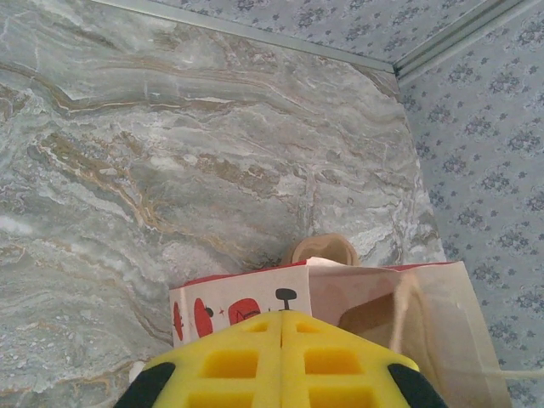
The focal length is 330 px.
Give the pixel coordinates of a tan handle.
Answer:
(399, 319)

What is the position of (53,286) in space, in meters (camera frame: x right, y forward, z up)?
(-0.203, 0.301, -0.075)

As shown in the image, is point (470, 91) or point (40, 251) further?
point (470, 91)

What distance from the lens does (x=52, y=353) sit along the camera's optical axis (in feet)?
0.95

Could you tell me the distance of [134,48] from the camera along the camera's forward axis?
0.40 metres

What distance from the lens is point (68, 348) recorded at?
11.68 inches

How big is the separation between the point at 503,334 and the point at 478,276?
0.384 feet

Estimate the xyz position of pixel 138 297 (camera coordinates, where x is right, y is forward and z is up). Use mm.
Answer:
(-140, 338, -95)

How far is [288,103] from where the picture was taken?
0.52 meters

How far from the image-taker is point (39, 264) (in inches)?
11.77

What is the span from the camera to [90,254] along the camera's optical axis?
32.4cm

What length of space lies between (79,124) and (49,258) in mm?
140

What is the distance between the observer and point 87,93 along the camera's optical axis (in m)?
0.36

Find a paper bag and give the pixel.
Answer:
(246,308)

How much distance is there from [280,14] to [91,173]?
380 millimetres

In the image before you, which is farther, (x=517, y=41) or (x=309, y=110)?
(x=517, y=41)

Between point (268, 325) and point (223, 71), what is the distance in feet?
1.47

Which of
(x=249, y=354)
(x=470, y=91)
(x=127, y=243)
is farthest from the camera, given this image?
(x=470, y=91)

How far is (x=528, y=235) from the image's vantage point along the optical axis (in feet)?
1.99
